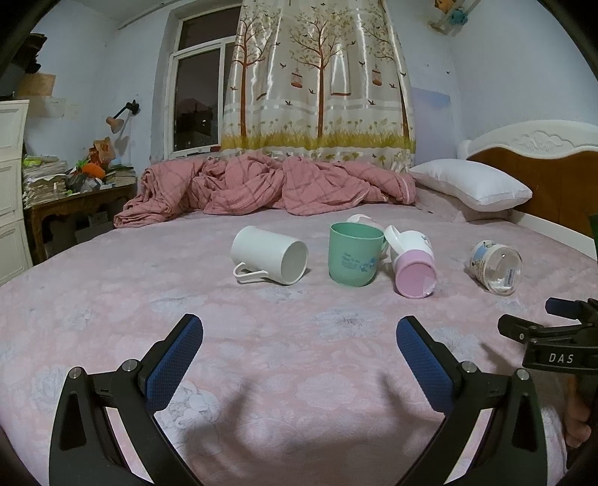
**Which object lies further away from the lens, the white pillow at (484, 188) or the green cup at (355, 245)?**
The white pillow

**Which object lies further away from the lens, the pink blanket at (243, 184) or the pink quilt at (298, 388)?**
The pink blanket

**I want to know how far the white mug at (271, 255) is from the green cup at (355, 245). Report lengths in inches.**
Approx. 5.0 inches

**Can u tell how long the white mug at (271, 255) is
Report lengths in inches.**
Approx. 5.2 inches

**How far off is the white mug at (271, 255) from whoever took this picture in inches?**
Approx. 13.5 inches

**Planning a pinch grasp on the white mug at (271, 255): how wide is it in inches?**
Approx. 2.9 inches

